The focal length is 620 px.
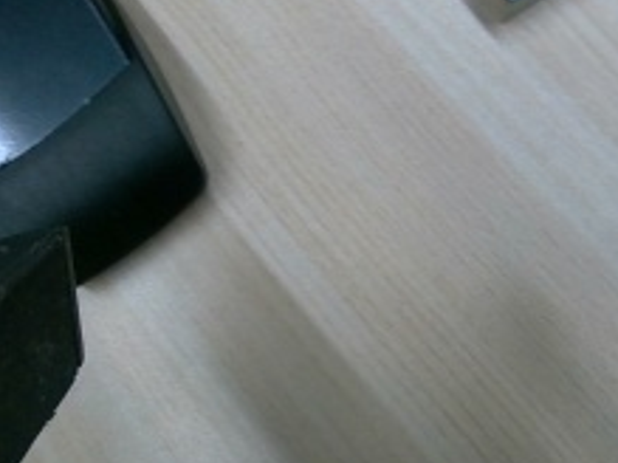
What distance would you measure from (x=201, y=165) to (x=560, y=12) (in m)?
0.085

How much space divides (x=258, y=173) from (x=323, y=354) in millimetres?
41

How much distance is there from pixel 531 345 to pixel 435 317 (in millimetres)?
20

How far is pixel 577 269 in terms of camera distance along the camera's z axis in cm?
12.5

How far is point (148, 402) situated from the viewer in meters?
0.130

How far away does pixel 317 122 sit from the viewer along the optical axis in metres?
0.134

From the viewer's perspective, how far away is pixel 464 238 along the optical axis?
128 millimetres

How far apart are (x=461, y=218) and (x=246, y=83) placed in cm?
5.6

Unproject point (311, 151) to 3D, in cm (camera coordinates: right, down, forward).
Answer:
(0.1, -1.8, 13.4)

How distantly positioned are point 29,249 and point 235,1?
0.086 m

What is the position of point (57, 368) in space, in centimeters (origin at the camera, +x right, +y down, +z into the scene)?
(-3.2, 1.8, 8.0)

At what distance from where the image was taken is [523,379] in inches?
4.84

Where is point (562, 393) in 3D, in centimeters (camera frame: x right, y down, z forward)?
(5.0, 3.2, 12.2)

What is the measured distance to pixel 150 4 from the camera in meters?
0.142

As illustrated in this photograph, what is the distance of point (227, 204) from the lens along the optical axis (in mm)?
134

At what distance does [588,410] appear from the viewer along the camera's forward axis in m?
0.121

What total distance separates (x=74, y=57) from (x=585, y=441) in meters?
0.127

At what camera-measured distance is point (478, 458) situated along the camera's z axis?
12.2cm
